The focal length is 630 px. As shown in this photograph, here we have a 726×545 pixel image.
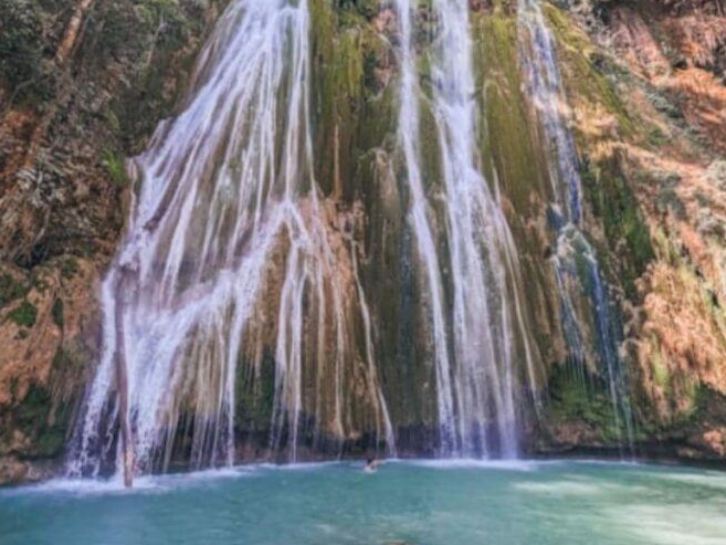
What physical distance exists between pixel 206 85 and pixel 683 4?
16.5m

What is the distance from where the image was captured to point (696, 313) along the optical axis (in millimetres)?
12797

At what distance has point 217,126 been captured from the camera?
1395cm

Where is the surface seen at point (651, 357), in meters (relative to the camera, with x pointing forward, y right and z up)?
(12.63, 5.88, -1.73)

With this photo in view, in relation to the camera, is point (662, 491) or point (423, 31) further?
point (423, 31)

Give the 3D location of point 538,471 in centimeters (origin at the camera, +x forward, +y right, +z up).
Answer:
(1103, 310, -350)

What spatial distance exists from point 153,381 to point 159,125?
609 centimetres

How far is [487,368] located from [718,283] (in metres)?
5.28

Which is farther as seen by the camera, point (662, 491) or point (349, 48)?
point (349, 48)

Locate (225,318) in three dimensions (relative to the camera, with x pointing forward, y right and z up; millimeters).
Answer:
(11383, -2431, -826)

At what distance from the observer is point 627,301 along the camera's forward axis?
13.3 metres

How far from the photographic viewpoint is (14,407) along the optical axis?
9541 mm

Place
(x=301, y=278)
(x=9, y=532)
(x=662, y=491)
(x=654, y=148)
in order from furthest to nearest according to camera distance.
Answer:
(x=654, y=148) > (x=301, y=278) > (x=662, y=491) > (x=9, y=532)

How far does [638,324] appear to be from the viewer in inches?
513

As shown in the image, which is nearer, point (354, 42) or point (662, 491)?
point (662, 491)

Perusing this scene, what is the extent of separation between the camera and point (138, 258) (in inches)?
459

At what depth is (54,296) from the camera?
34.1ft

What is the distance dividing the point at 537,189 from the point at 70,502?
11.2 m

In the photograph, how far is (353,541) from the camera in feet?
21.7

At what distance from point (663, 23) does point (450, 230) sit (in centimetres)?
1304

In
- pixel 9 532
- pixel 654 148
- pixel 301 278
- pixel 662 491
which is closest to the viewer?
pixel 9 532

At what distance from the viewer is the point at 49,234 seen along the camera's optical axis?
10868mm

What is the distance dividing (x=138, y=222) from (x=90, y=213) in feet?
3.04
